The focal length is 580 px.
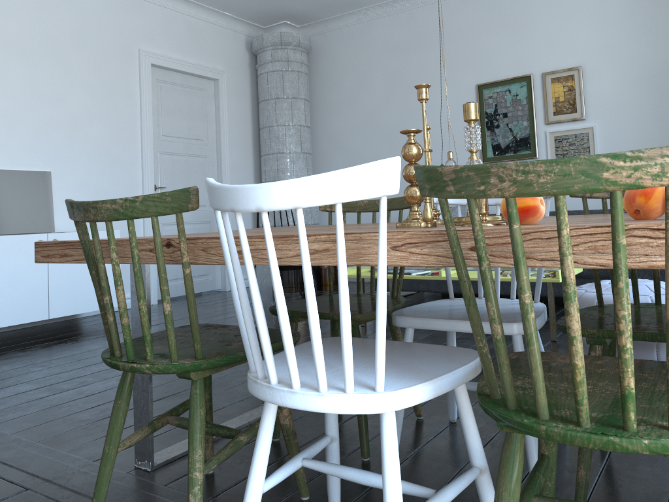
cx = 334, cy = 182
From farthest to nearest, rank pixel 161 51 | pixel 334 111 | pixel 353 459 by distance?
pixel 334 111 → pixel 161 51 → pixel 353 459

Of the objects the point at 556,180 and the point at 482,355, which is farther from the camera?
the point at 482,355

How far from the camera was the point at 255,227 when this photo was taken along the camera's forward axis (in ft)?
22.3

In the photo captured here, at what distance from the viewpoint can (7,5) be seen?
4587mm

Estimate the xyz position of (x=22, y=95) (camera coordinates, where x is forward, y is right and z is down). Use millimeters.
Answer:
(4633, -2512, -697)

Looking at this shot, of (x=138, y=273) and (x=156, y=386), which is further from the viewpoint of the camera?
(x=156, y=386)

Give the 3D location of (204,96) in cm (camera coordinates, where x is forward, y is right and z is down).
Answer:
(636, -144, -95)

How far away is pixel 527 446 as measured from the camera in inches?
60.0

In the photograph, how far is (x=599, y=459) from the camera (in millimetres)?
1688

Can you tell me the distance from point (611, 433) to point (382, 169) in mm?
492

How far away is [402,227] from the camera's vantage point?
1413mm

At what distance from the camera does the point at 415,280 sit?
4933 mm

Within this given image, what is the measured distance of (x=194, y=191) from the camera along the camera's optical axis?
47.8 inches

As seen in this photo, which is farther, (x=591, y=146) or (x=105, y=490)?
(x=591, y=146)

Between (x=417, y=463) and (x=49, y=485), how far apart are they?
3.57 ft

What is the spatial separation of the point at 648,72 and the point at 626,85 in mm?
196

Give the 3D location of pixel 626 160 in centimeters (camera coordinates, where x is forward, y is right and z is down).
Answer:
(73, 37, -3)

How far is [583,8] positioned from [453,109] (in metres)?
1.51

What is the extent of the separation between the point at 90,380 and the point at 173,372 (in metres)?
1.88

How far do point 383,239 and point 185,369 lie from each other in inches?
23.8

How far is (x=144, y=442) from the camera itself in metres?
1.78

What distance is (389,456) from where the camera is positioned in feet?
3.30

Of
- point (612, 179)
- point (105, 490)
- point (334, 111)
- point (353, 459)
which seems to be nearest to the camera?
point (612, 179)
